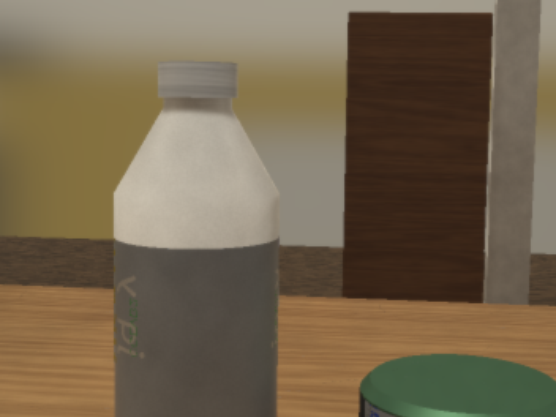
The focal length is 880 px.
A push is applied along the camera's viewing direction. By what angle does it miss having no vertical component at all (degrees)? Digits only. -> 7
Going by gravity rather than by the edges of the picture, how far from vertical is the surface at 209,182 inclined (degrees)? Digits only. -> 30
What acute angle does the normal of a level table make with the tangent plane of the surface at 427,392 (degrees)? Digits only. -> 90
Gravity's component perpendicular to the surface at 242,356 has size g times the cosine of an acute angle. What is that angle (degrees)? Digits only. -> 90
